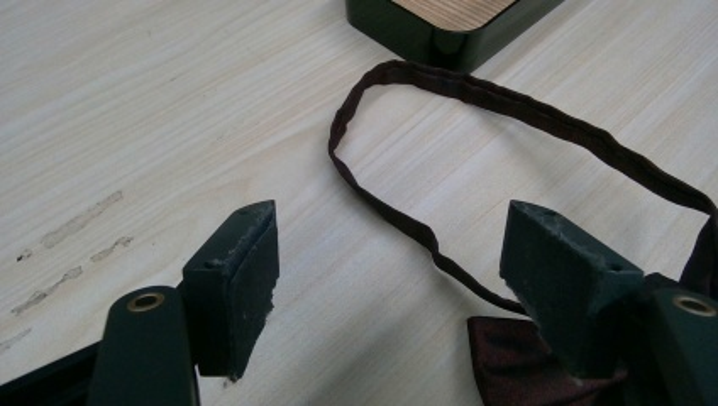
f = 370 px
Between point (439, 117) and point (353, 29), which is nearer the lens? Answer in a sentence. Looking at point (353, 29) and point (439, 117), the camera sits closer to point (439, 117).
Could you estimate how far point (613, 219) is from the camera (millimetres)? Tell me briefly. The camera's distance to point (613, 219) comes out to 159 millimetres.
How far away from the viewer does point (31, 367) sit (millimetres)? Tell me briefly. The camera's distance to point (31, 367) comes out to 138 millimetres.
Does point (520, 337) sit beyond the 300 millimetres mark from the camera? nope
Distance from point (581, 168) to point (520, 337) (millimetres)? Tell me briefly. distance from point (520, 337) to point (581, 168) is roughly 90 millimetres
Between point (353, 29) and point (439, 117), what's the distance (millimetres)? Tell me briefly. Point (353, 29) and point (439, 117) sit about 87 millimetres from each other.
